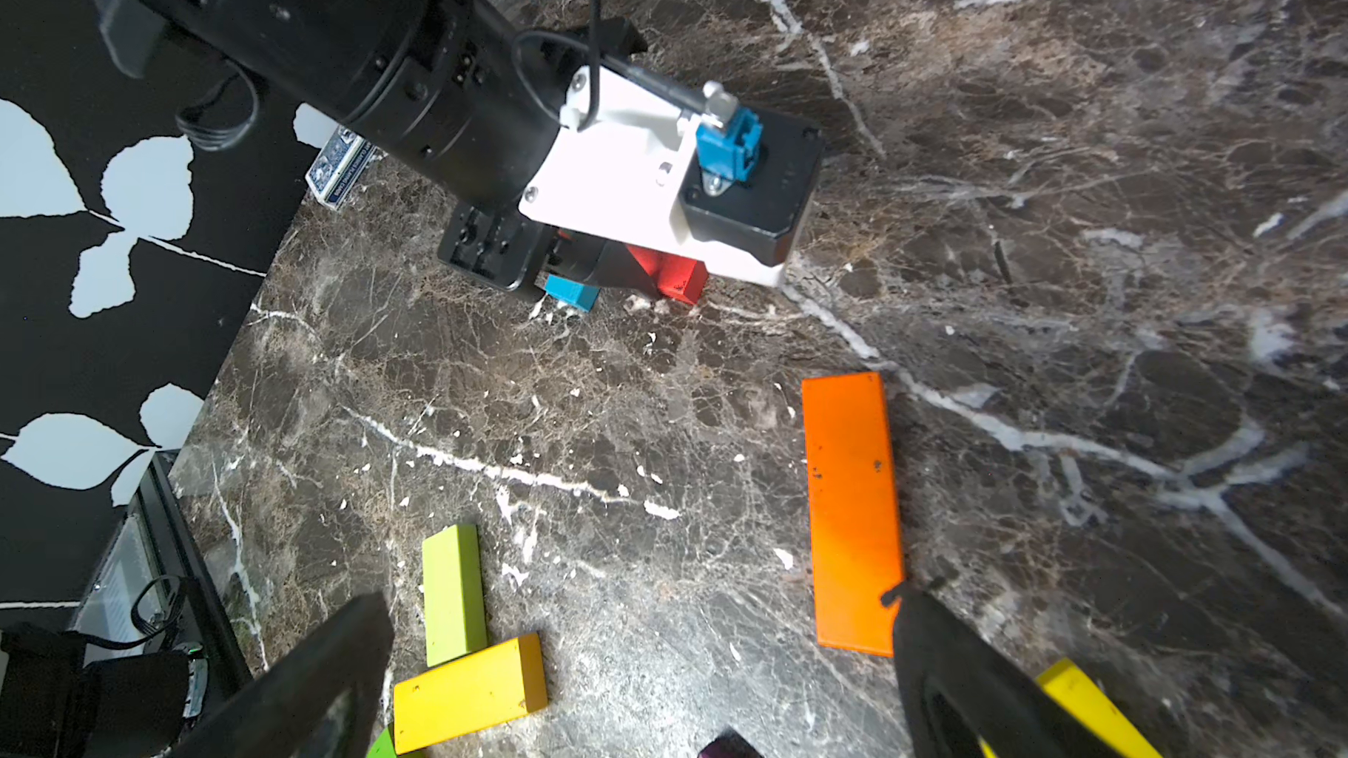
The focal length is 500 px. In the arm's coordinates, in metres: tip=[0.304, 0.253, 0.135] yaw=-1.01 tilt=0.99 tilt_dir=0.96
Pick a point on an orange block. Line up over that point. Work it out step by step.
Orange block: at (857, 551)
Spot straight below the gripper: (796, 596)
Offset right in the image: about 0.027 m
Offset up in the image: about 0.014 m
Image right, in the arm's axes = (cos(yaw), sin(yaw)) = (cos(-1.01), sin(-1.01)) = (0.532, -0.847)
Image up, in the arm's axes = (-sin(yaw), cos(yaw)) = (0.847, 0.532)
Move = offset right * image right + offset up * image up = 0.027 * (0.532, -0.847) + 0.014 * (0.847, 0.532) = (0.026, -0.015) m
New position = tip + move = (0.304, 0.253) + (0.026, -0.015) = (0.330, 0.238) m
Distance to move = sqrt(0.026^2 + (-0.015)^2) = 0.030 m
Lined up to begin with (within 0.02 m)? 0.030 >= 0.02, so no
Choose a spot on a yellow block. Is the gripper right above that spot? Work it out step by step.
Yellow block: at (487, 689)
Spot straight below the gripper: (796, 596)
Offset right in the image: about -0.145 m
Offset up in the image: about -0.041 m
Image right, in the arm's axes = (cos(yaw), sin(yaw)) = (cos(-1.01), sin(-1.01)) = (0.532, -0.847)
Image up, in the arm's axes = (-sin(yaw), cos(yaw)) = (0.847, 0.532)
Move = offset right * image right + offset up * image up = -0.145 * (0.532, -0.847) + (-0.041) * (0.847, 0.532) = (-0.112, 0.101) m
New position = tip + move = (0.304, 0.253) + (-0.112, 0.101) = (0.192, 0.354) m
Distance to move = sqrt((-0.112)^2 + 0.101^2) = 0.151 m
Lined up (within 0.02 m)? 0.151 >= 0.02, so no
